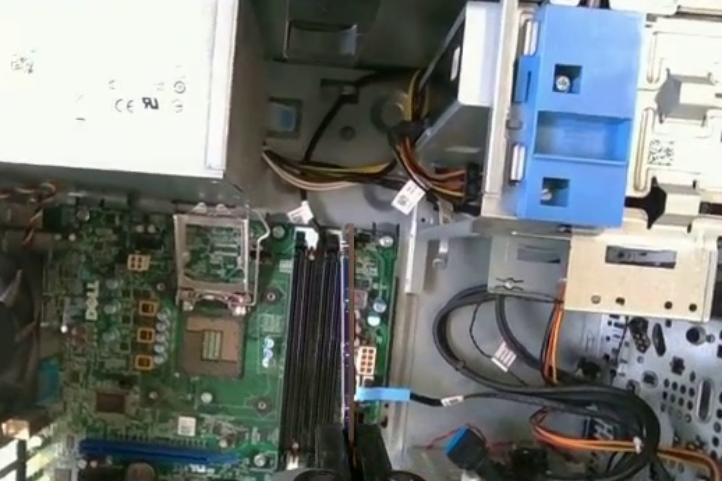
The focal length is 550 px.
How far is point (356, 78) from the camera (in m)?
0.367
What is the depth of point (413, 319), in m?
0.384
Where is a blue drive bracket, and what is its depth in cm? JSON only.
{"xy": [574, 109], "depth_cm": 21.0}
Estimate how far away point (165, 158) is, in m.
0.224
